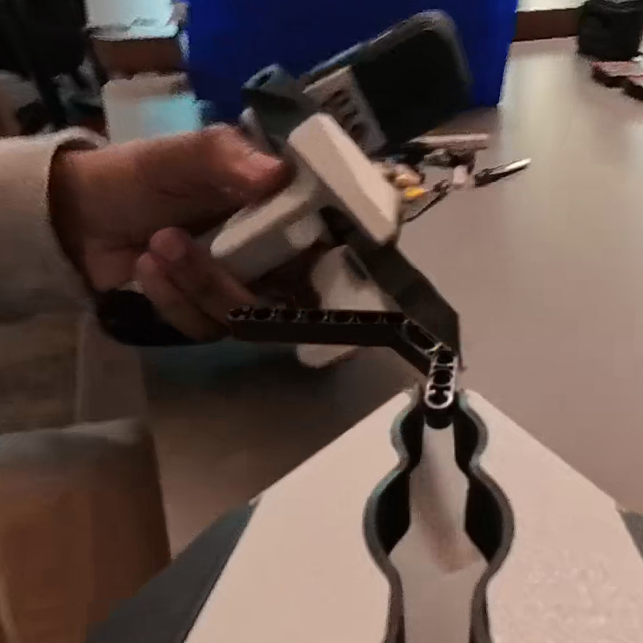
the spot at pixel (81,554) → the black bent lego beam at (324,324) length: 18.9 cm
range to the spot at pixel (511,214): 42.0 cm
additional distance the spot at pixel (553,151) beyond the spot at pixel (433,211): 7.7 cm
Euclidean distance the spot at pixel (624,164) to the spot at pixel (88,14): 67.0 cm
